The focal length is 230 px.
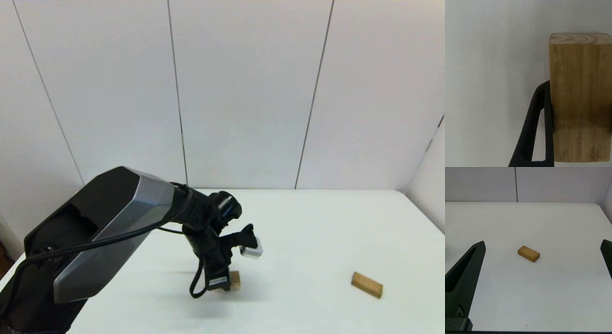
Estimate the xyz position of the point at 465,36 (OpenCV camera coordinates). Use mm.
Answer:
(-30, -23, 121)

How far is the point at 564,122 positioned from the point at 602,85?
0.02m

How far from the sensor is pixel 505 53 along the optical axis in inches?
4.77

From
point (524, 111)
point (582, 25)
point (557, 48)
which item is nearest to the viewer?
point (557, 48)

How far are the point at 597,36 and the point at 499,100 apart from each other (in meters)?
0.06

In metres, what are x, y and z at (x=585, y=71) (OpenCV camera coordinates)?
(0.023, -0.005, 0.091)

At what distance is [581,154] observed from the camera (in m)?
0.10

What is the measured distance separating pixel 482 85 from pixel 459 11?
38mm

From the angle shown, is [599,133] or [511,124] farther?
[511,124]

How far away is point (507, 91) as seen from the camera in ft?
0.42

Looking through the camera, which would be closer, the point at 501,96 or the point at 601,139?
the point at 601,139

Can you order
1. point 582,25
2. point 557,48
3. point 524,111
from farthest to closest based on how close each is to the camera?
point 524,111 → point 582,25 → point 557,48

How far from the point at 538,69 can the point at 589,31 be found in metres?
0.03

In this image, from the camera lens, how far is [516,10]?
0.11m

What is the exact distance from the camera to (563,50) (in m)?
0.09

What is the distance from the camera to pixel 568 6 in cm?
10.9

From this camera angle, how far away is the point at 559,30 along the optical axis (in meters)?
0.11

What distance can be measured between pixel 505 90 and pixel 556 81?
0.04 meters

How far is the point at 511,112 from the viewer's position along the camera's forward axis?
133mm

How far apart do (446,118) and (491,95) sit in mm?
31

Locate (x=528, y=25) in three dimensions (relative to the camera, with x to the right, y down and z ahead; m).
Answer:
(0.001, -0.028, 0.115)

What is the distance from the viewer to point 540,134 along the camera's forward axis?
0.442 feet
